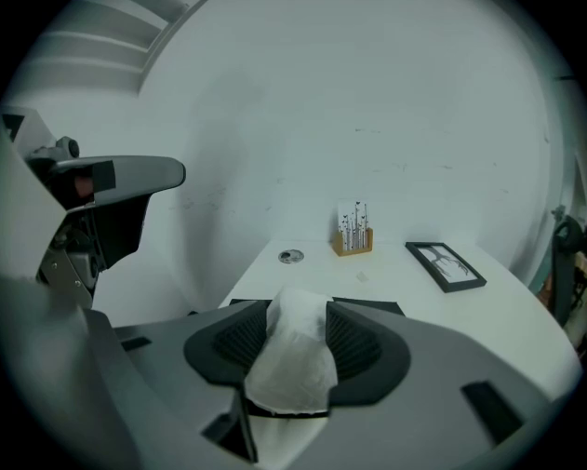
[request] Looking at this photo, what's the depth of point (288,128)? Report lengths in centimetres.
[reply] 30.3cm
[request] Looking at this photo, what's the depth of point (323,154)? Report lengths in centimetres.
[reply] 31.5cm
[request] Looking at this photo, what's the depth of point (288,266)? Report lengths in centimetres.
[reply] 32.8cm
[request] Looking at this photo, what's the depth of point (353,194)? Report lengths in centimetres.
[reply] 33.9cm
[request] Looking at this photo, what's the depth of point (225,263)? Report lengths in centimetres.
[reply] 52.7cm
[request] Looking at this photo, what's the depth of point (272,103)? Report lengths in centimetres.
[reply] 27.9cm
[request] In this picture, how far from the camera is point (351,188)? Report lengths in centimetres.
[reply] 33.5cm
